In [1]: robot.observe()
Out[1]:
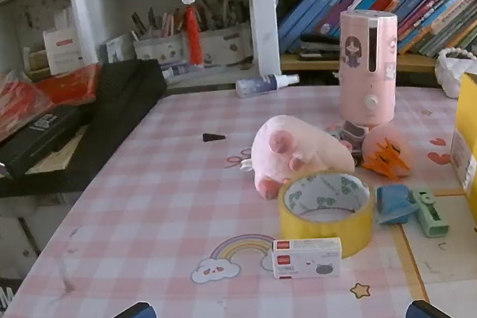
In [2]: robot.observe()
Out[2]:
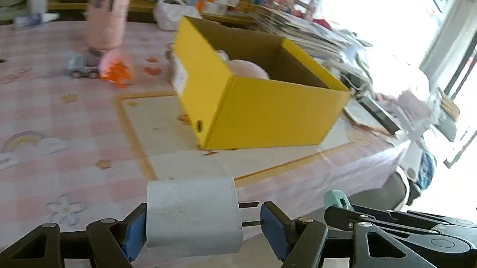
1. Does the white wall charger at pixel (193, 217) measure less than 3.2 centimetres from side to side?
No
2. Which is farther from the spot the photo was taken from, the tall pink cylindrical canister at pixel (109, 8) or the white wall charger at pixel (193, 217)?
The tall pink cylindrical canister
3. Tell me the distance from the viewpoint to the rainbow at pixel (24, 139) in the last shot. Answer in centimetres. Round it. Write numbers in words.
Twenty-eight centimetres
